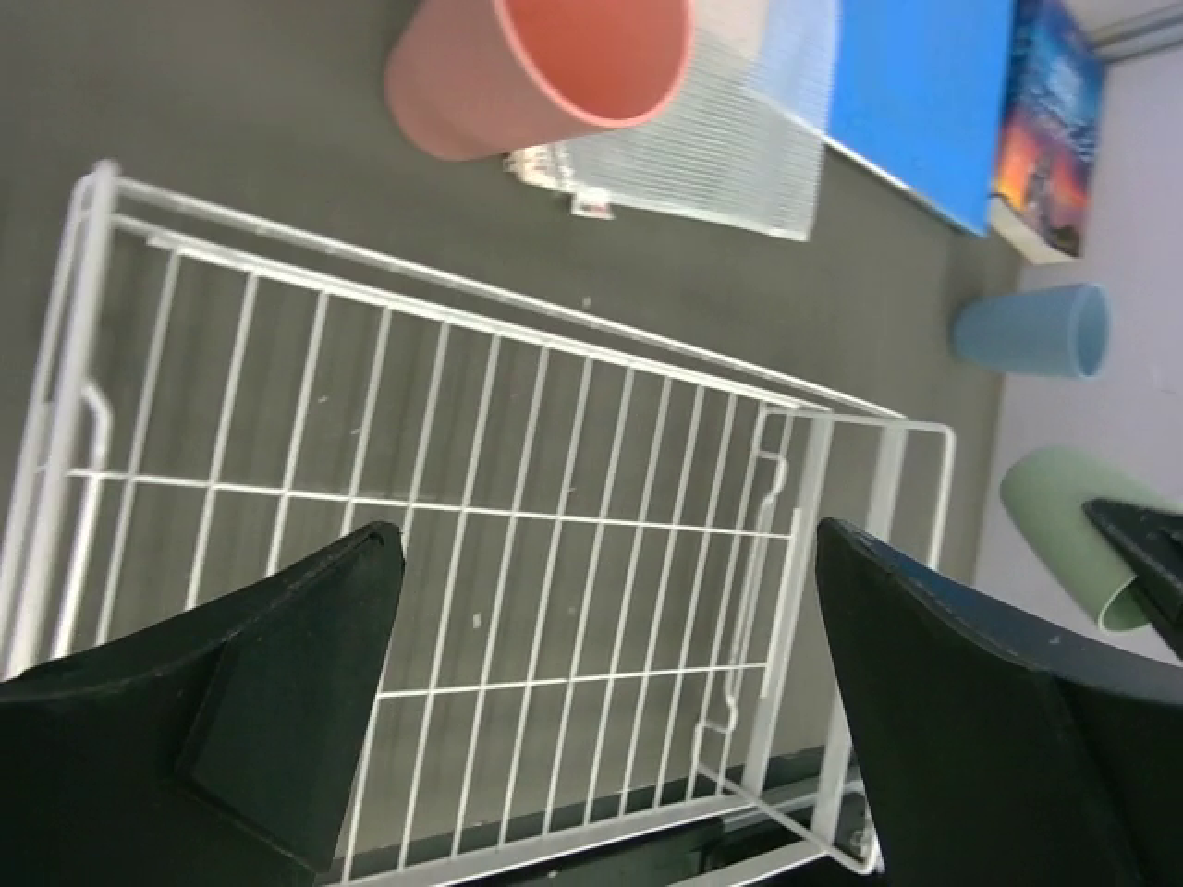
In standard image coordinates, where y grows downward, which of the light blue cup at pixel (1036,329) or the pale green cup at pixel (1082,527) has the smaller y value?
The light blue cup
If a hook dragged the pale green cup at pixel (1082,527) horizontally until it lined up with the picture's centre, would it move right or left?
Left
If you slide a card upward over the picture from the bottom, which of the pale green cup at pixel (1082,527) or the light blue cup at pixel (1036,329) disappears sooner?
The pale green cup
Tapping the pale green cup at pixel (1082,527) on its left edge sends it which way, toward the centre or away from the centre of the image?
Away from the centre
